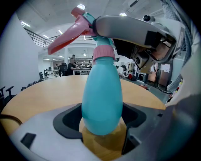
Operator: Find the depth of the teal spray bottle at pixel (102, 97). Spell it out.
Robot: six centimetres
Operator: At what distance from the camera does the surface at (102, 117) appear? Spell it out.
Robot: five centimetres
Operator: Out of the surface at (81, 96) and the surface at (96, 99), which one is the farther away?
Robot: the surface at (81, 96)
